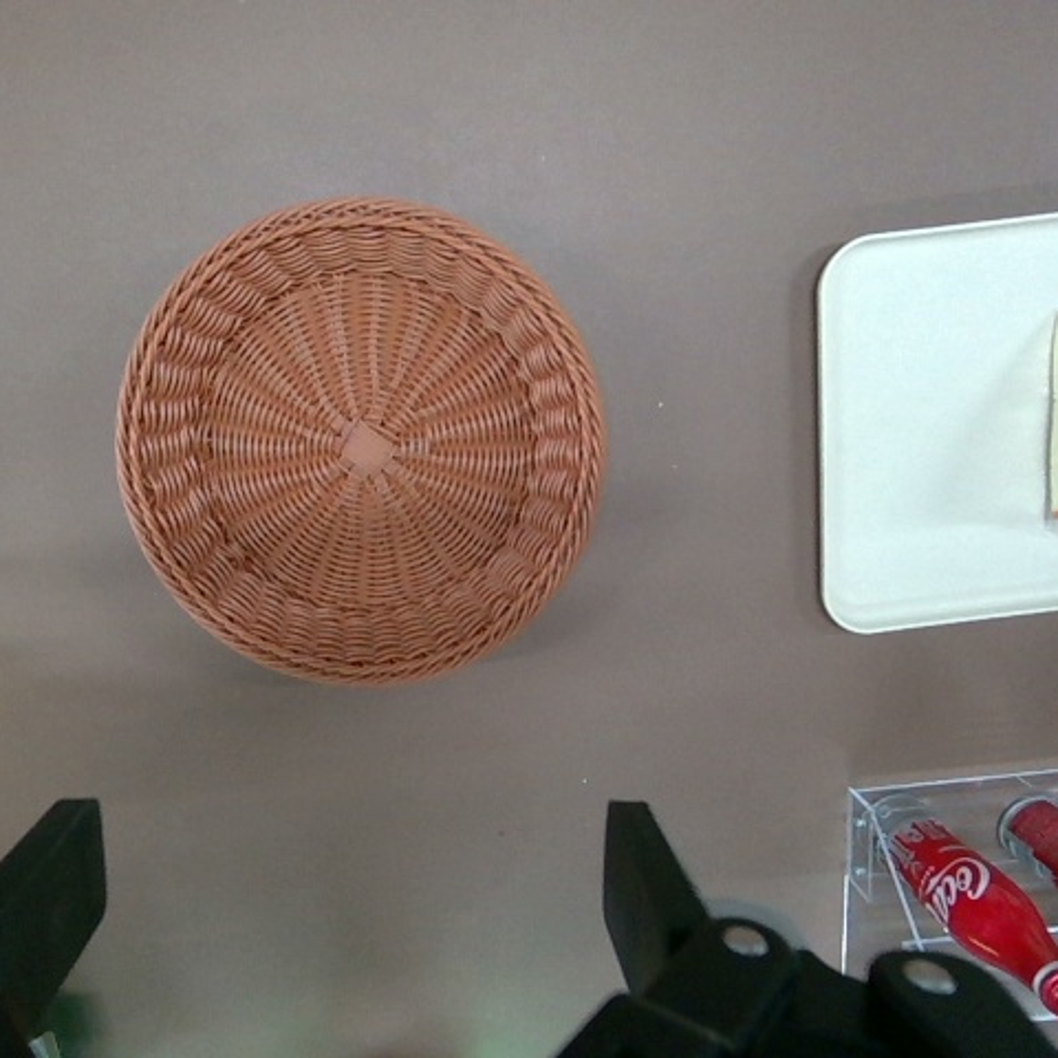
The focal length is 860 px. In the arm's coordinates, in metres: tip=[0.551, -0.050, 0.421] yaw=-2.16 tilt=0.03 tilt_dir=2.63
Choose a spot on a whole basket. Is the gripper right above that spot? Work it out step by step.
Whole basket: pixel (362, 437)
Spot straight below the gripper: (401, 499)
Error right in the picture ≈ -0.024 m
Error up in the picture ≈ 0.040 m
Picture right, in the arm's axes = (cos(yaw), sin(yaw)) = (cos(-2.16), sin(-2.16)) = (-0.556, -0.831)
Picture up, in the arm's axes = (-sin(yaw), cos(yaw)) = (0.831, -0.556)
Move = error right · picture right + error up · picture up = -0.024 · (-0.556, -0.831) + 0.040 · (0.831, -0.556) = (0.047, -0.002) m
Target = tip + move = (0.551, -0.050) + (0.047, -0.002) = (0.598, -0.052) m
Distance to move = √(0.047² + (-0.002)²) = 0.047 m
Lined up (within 0.02 m)? 0.047 ≥ 0.02, so no
